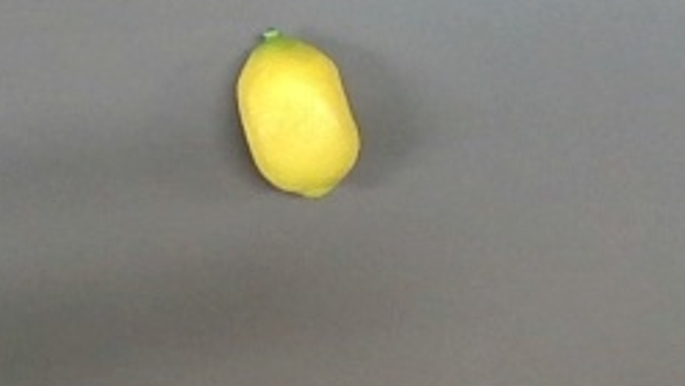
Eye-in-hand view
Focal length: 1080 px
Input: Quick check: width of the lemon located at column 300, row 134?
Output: 5.4 cm
